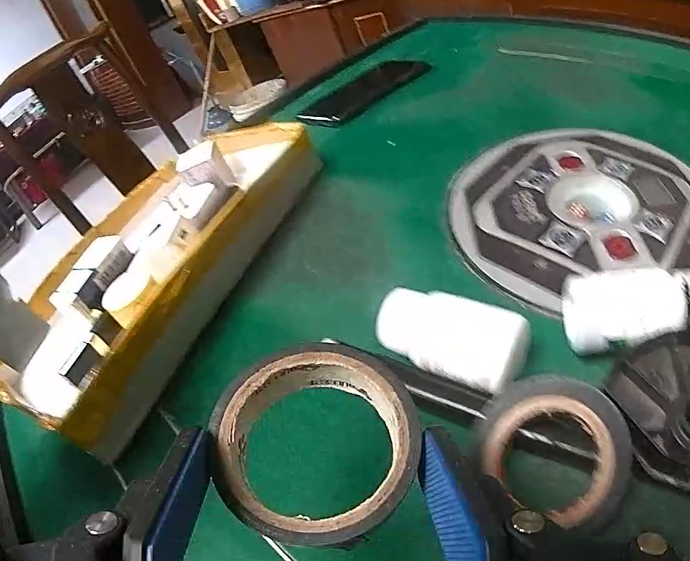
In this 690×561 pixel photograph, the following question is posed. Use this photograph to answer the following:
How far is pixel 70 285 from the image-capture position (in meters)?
0.31

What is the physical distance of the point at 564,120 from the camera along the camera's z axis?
0.33 meters

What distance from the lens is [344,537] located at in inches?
3.82

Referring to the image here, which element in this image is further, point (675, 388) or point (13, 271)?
point (13, 271)

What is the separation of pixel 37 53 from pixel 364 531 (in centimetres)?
542.1

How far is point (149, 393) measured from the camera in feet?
0.76

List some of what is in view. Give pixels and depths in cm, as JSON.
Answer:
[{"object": "black tape roll", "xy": [317, 447], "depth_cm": 19.4}, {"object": "smaller tape roll", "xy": [553, 453], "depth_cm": 15.3}, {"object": "round console", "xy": [591, 213], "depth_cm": 24.4}, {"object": "tray", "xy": [188, 338], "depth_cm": 25.7}]

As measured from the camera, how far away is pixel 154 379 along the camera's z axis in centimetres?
23.4

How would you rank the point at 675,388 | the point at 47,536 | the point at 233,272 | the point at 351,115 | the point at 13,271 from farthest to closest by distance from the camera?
the point at 13,271, the point at 351,115, the point at 233,272, the point at 47,536, the point at 675,388

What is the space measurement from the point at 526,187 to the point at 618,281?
12.8cm

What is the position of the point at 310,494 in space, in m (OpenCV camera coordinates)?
(-0.014, 0.093, 0.177)

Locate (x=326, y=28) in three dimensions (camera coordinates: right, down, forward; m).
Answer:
(-0.051, -0.910, 1.416)

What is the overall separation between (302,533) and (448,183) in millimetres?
263

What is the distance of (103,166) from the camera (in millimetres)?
843

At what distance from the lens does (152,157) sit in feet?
9.75

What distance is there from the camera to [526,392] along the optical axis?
0.15m

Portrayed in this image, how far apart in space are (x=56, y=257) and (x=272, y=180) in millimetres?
2762

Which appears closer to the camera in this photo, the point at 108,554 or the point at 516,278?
the point at 108,554
